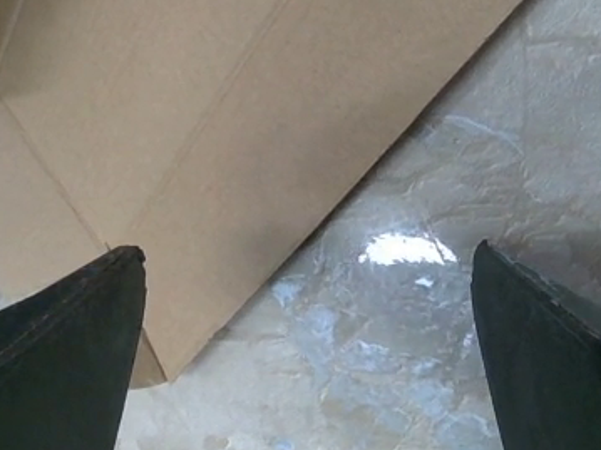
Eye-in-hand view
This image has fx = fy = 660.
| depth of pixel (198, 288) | 22 centimetres |
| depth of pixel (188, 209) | 21 centimetres |
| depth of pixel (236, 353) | 22 centimetres |
